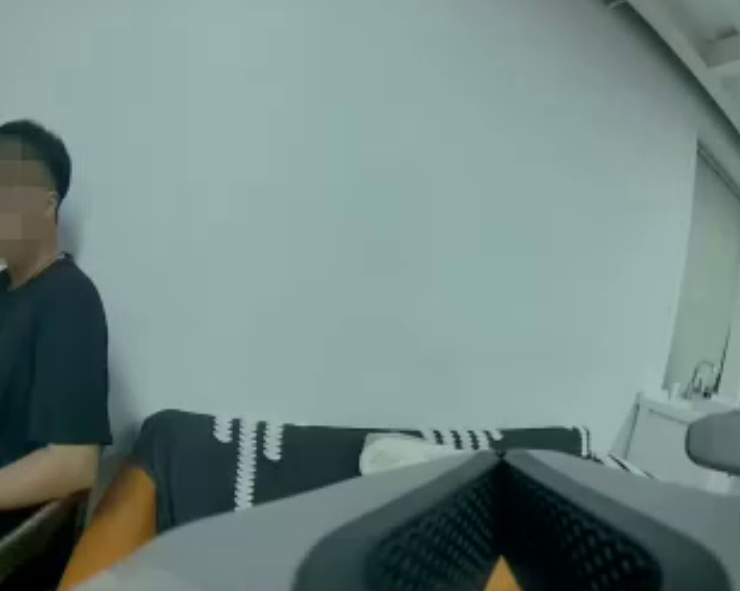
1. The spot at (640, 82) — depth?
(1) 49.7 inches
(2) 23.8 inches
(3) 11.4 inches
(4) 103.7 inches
1
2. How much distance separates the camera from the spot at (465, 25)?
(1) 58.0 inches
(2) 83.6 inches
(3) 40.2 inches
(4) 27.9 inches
3
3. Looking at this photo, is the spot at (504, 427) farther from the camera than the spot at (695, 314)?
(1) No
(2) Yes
1
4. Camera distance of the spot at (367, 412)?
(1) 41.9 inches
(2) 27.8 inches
1
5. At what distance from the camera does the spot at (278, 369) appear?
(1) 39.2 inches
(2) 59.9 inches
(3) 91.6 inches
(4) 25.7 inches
1
